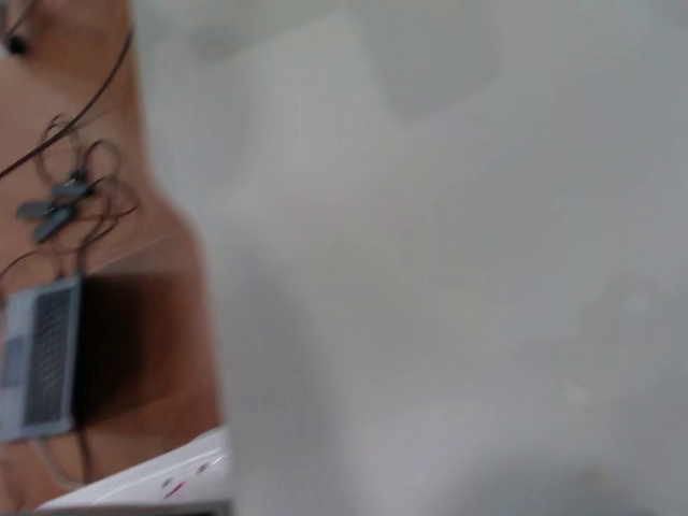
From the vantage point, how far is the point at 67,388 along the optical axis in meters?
0.832

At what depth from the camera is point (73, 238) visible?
94.8cm

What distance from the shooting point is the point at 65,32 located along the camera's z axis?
41.17 inches

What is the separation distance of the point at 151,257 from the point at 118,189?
12.7 centimetres

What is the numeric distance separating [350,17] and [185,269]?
1.957 feet

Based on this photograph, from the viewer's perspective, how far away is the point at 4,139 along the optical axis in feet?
3.420

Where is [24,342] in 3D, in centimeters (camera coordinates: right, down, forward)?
(-43.6, 11.1, 87.6)

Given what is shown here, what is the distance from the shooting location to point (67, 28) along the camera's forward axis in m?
1.046

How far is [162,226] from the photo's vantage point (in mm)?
888

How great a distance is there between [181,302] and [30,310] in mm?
217

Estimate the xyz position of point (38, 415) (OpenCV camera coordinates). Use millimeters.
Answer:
(-399, 199, 838)

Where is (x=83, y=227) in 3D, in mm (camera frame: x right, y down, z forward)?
(-386, -46, 945)

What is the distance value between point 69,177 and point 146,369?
1.103 ft

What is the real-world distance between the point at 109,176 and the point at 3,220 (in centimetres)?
19.9

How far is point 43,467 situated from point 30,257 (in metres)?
0.304

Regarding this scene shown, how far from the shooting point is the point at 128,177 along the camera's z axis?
0.935 m

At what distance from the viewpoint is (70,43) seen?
103.5cm

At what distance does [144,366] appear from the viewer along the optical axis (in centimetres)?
84.3
